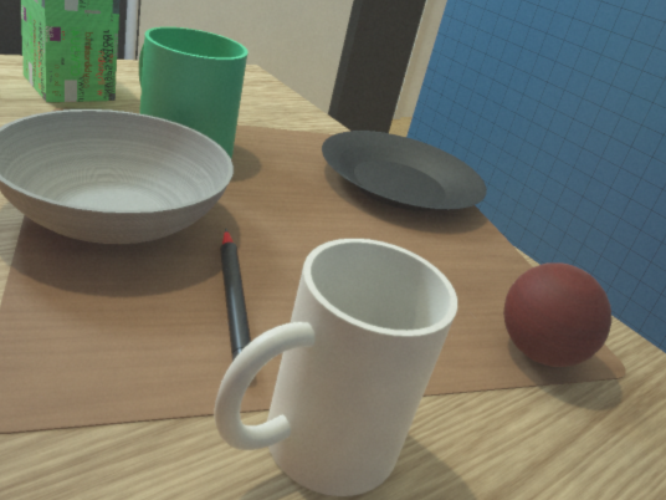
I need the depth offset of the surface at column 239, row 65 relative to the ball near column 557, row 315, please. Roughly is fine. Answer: The surface at column 239, row 65 is farther by 136 mm.
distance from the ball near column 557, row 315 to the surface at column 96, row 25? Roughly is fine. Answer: They're about 478 mm apart.
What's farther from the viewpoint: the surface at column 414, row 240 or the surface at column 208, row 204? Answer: Farther: the surface at column 414, row 240
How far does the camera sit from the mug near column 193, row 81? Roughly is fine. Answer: Depth: 468 mm.
